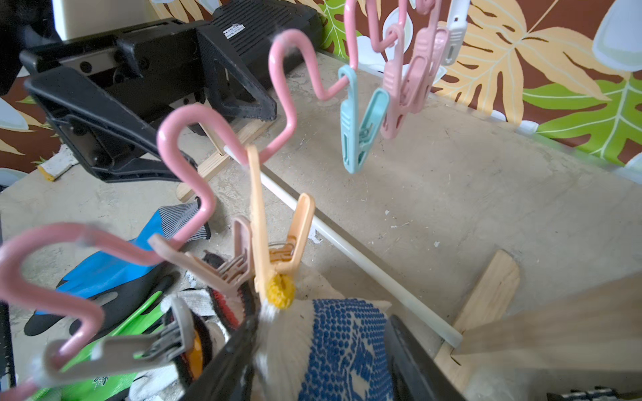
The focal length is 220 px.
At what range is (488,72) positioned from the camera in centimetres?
36.2

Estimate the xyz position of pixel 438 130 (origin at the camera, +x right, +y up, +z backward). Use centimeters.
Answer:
(19.7, 10.8, -37.4)

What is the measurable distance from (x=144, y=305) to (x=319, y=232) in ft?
0.773

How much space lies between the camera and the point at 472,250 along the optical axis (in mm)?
275

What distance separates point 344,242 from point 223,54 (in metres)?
0.220

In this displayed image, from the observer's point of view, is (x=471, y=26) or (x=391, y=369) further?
(x=471, y=26)

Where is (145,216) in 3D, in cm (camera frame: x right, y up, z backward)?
(-29.2, -2.6, -37.7)

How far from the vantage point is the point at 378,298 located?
264 millimetres

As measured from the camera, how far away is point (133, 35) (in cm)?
14.8

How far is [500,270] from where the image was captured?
9.82 inches

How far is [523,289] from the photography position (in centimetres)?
24.8

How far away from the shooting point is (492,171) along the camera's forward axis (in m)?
0.323

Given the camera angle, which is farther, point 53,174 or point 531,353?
point 53,174

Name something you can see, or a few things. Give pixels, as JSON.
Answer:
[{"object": "dotted glove", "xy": [333, 340]}]

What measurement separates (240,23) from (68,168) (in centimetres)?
46.6

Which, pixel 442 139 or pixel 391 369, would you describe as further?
pixel 442 139

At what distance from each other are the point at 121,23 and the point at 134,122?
0.086 metres

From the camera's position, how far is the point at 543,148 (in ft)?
1.080
